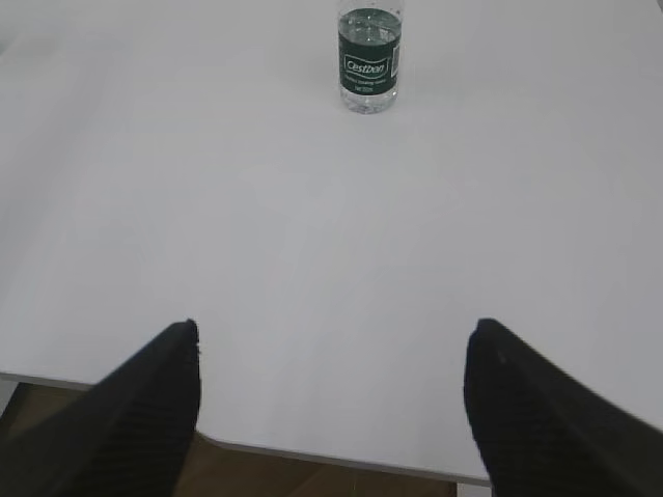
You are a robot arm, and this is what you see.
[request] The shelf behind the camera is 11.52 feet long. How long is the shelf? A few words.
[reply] 11.52 feet long
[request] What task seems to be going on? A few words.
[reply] Possibly reaching for a bottle
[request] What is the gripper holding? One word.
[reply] Nothing
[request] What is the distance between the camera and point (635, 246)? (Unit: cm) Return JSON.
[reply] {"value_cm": 40.4}
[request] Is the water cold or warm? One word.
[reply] Unknown
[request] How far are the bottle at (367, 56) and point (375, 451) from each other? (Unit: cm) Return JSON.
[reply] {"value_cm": 32.6}
